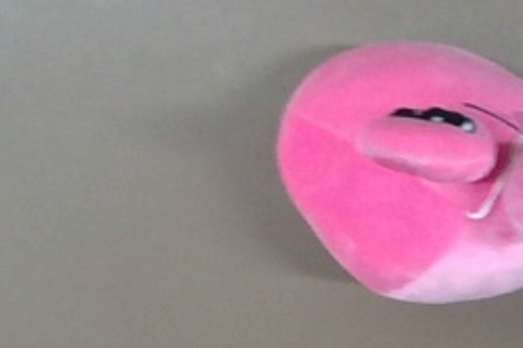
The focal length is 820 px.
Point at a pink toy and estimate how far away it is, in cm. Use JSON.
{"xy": [431, 168], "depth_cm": 36.0}
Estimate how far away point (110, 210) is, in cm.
56.9
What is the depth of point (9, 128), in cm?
55.7
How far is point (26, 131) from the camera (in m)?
0.56
